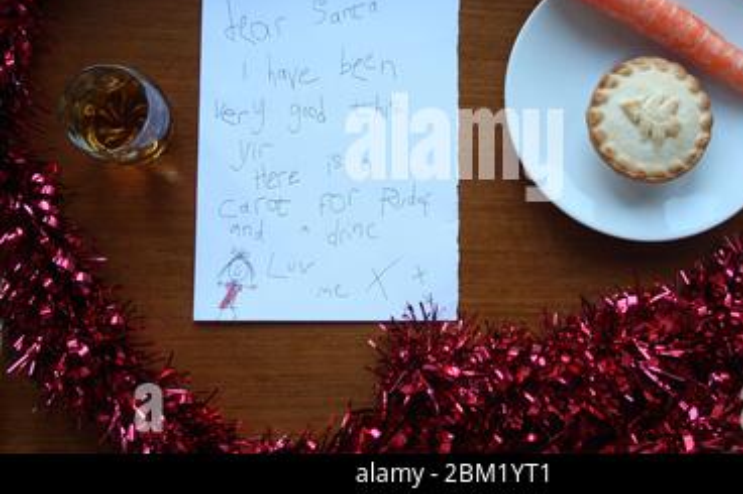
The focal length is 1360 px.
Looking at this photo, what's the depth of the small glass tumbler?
76.0 cm
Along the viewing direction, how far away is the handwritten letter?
78.5 cm
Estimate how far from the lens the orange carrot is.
76.5 cm
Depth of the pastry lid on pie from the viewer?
75.0 cm
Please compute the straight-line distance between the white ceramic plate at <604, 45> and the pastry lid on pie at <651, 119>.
6.0 cm
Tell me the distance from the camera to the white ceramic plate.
78.4 cm
